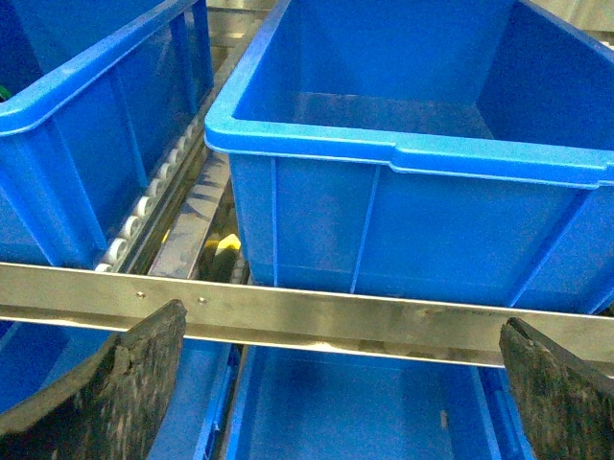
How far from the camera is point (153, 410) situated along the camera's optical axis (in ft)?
0.265

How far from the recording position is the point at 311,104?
2.106ft

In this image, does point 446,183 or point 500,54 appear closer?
point 446,183

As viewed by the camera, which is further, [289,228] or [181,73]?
[181,73]

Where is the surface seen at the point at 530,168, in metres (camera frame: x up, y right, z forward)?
(0.037, 0.121, 0.207)

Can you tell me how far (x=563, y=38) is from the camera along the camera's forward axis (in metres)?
0.421

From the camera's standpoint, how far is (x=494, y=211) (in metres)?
0.243

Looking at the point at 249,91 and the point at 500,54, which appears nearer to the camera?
the point at 249,91

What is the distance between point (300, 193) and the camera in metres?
0.251

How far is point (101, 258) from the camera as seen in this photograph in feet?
1.157

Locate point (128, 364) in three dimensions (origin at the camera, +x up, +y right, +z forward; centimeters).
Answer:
(-2.7, -3.8, 8.0)

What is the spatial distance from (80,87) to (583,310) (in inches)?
16.92

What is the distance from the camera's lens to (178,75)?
20.48 inches

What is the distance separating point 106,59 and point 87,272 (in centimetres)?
17.3

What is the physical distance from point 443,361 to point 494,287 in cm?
7.6

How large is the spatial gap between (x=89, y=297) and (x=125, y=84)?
0.202 metres

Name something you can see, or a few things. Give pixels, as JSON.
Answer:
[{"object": "metal rail", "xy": [317, 317]}]

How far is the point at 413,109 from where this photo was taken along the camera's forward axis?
0.643m
